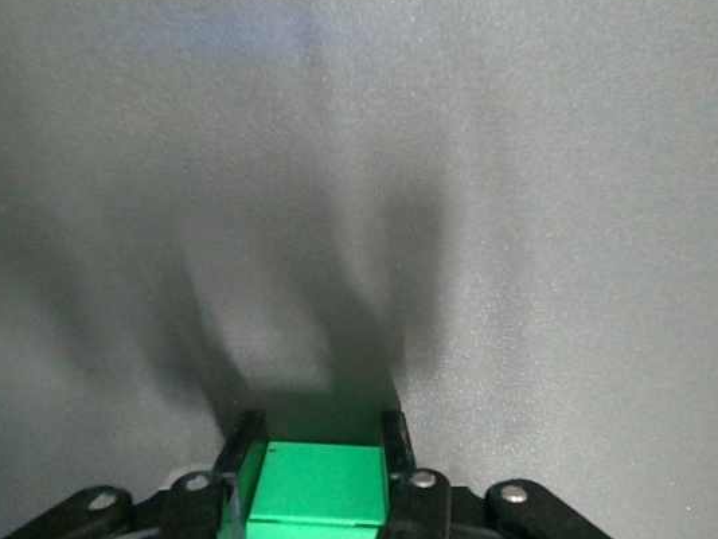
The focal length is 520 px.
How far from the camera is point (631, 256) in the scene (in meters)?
0.143

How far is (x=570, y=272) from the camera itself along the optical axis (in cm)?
14.4

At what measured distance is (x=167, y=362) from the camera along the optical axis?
0.487 ft

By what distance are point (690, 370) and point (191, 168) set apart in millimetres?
153

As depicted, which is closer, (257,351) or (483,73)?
(483,73)

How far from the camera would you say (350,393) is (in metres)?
0.153

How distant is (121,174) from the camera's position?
0.131 m

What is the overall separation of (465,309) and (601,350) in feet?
0.141

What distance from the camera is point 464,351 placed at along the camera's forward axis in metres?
0.150

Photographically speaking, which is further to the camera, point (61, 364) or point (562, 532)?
point (61, 364)

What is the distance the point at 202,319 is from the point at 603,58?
123 millimetres

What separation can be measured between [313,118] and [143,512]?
0.326 ft

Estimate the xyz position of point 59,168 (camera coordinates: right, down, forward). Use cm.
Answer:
(-7.6, -2.5, 13.0)

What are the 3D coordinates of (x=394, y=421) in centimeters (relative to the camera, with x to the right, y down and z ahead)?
(1.0, 4.4, 15.0)

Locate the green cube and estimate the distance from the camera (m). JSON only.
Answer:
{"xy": [315, 510], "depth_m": 0.128}

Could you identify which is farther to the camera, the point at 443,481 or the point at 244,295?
the point at 244,295

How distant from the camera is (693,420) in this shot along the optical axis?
16.0 cm

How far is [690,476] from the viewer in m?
0.167
